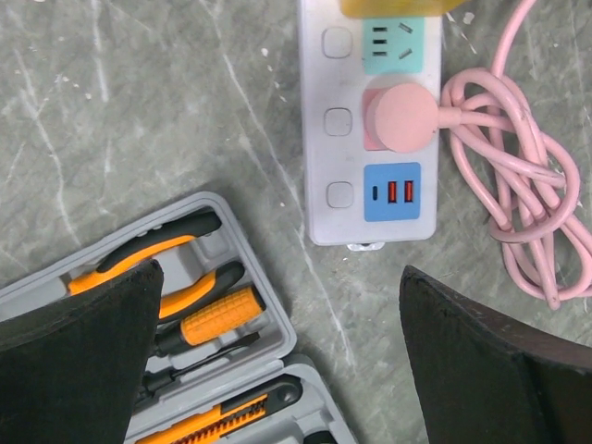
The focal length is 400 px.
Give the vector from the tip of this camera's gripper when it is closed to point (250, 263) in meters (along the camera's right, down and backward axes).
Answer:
(-0.023, 0.007, -0.099)

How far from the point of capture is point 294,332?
0.261 m

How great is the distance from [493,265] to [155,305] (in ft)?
0.784

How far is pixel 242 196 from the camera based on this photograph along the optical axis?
26.3 cm

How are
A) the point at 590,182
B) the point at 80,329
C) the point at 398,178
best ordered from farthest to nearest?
the point at 590,182 > the point at 398,178 > the point at 80,329

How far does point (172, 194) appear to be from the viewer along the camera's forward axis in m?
0.261

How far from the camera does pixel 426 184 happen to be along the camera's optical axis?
237 mm

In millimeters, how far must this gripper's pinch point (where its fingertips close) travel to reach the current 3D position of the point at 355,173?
104

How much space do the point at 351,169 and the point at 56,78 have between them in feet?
0.610

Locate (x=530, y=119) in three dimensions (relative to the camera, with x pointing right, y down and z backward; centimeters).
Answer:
(12.5, -5.5, -21.2)

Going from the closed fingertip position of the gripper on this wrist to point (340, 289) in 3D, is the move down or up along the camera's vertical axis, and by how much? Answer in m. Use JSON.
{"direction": "down", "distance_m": 0.030}

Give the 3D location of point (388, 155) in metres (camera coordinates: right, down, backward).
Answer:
(0.054, -0.038, -0.231)

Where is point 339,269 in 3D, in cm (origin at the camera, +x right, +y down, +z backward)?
(3.0, 3.3, -27.8)

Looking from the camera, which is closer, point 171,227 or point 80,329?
point 80,329

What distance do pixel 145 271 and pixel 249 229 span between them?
0.139m

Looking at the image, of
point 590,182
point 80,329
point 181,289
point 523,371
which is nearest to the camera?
point 523,371

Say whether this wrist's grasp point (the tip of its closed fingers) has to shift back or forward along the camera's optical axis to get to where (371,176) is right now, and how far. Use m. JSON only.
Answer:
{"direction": "forward", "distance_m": 0.084}

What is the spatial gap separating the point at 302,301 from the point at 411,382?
0.356 feet

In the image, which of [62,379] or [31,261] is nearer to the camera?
[62,379]

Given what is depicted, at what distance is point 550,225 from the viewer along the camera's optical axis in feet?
0.749

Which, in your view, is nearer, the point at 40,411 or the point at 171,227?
the point at 40,411

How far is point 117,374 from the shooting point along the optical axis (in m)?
0.111

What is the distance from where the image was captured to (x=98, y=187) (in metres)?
0.256

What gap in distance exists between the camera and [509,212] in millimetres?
259

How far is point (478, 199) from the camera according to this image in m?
0.273

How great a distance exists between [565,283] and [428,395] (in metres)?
0.240

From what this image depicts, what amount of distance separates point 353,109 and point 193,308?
0.514 feet
